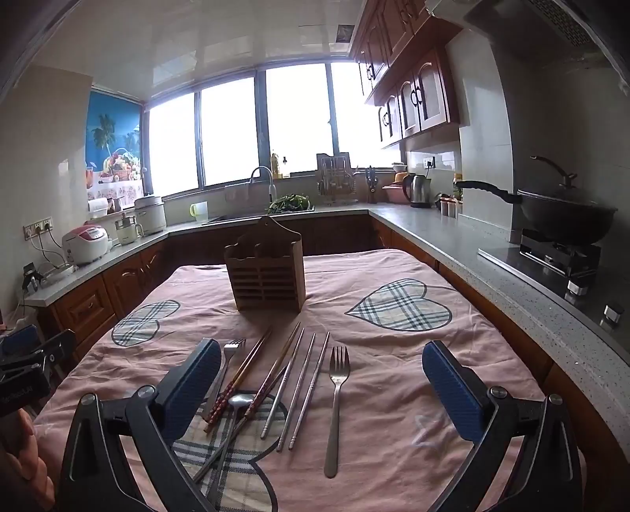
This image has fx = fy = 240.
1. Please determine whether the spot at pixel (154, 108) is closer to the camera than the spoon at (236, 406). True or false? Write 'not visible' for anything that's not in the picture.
false
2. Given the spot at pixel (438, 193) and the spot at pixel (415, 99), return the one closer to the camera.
spot at pixel (415, 99)
